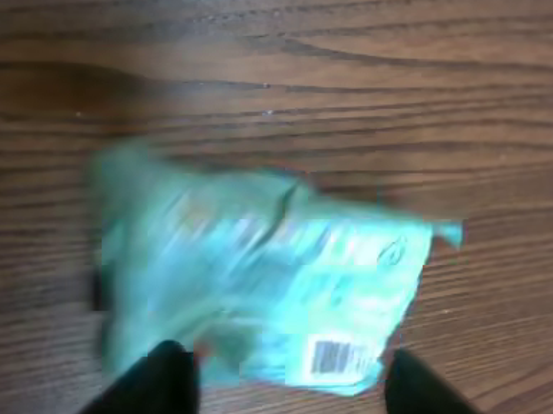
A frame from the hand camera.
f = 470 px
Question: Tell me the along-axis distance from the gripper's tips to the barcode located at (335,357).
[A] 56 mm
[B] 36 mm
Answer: [A]

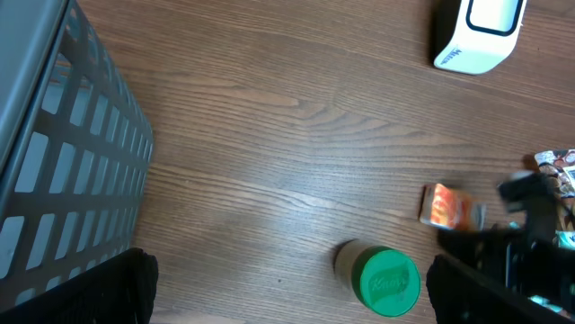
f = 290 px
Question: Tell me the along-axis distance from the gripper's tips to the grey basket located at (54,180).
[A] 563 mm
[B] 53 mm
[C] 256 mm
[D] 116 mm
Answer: [B]

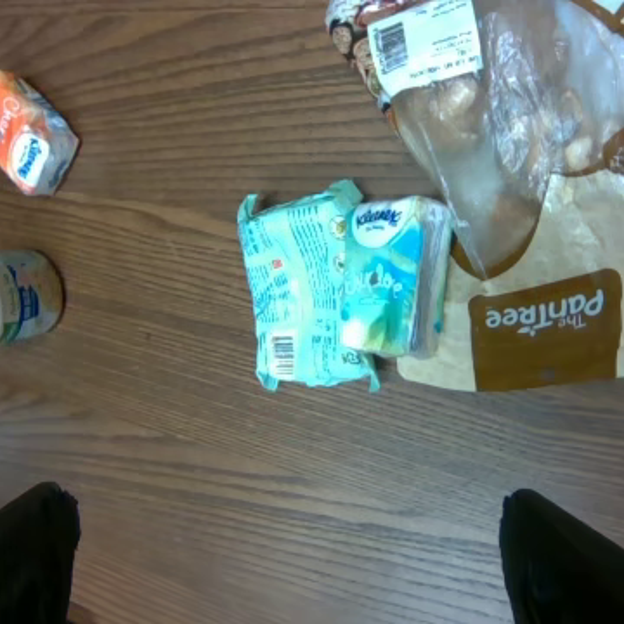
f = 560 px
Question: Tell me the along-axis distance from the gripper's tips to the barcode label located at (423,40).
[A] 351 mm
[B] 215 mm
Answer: [B]

